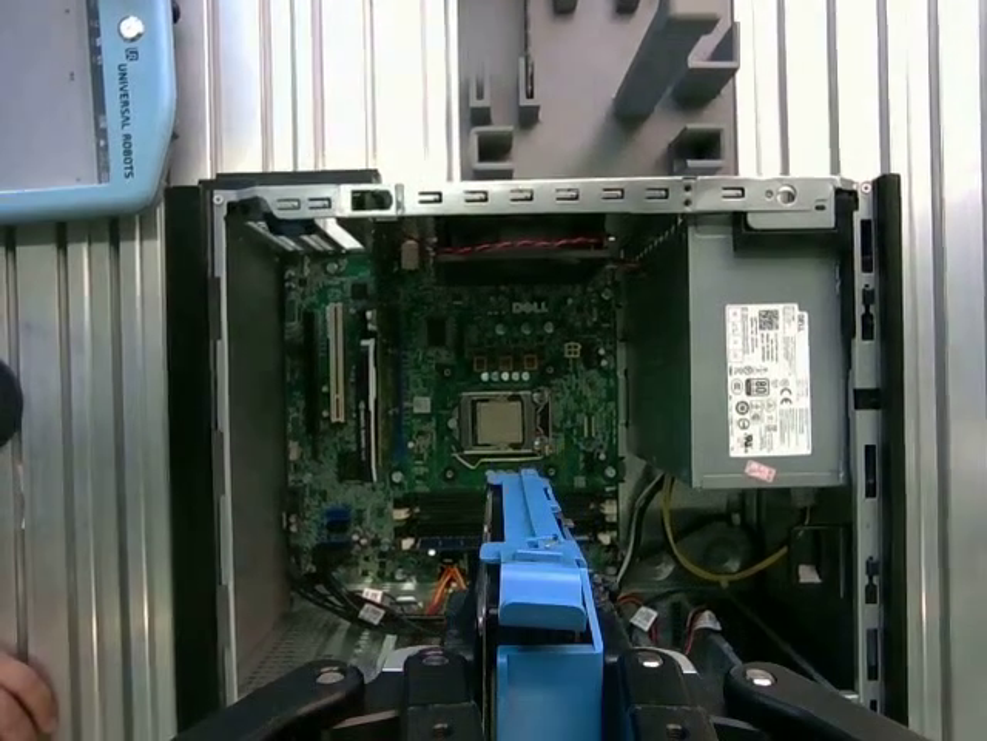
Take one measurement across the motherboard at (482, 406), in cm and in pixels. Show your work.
Real size ≈ 24.2 cm
Opposite edges: (288, 408), (616, 406)
Size in pixels = sqrt((616 - 288)^2 + (408 - 406)^2) = 328 px
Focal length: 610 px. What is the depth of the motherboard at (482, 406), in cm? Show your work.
Distance from the camera = focal length * real size / size in pixels = 610 * 24.2 / 328 = 45.0 cm
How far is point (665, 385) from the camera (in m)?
0.355
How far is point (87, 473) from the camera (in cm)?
46.3
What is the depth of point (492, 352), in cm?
44.8
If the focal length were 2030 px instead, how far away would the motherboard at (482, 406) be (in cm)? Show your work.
Distance from the camera = focal length * real size / size in pixels = 2030 * 24.2 / 328 = 149.8 cm
